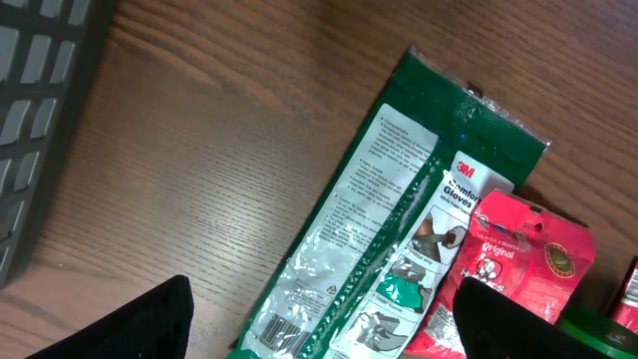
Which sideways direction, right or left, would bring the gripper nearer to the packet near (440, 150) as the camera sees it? Right
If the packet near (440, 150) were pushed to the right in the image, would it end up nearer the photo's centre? No
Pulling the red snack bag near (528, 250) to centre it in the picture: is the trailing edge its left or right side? Right
